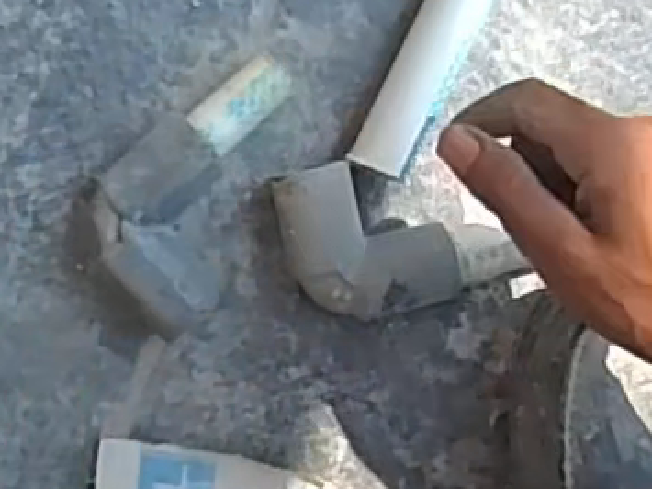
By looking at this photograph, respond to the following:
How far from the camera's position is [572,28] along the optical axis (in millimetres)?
459

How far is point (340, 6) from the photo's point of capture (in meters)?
0.437

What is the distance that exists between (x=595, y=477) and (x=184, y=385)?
17.1 centimetres

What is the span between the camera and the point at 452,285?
0.429 meters

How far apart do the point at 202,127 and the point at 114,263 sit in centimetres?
6.3

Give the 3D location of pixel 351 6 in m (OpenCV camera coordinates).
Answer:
(0.011, -0.102, 0.438)

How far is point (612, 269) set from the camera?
0.328 m

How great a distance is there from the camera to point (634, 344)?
33.2 cm

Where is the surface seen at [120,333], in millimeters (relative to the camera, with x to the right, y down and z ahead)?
(-86, 37, 434)

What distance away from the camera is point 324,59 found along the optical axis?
43.8 centimetres

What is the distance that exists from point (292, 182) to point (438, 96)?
70mm

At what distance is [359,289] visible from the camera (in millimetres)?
420

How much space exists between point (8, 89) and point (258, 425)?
176 millimetres

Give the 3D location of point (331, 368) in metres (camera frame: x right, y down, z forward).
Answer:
(0.002, 0.053, 0.455)

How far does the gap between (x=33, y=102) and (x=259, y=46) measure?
0.316 ft

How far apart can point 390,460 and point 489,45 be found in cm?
18.7

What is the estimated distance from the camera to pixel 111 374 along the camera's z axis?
436 millimetres

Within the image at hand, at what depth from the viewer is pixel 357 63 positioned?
0.441m
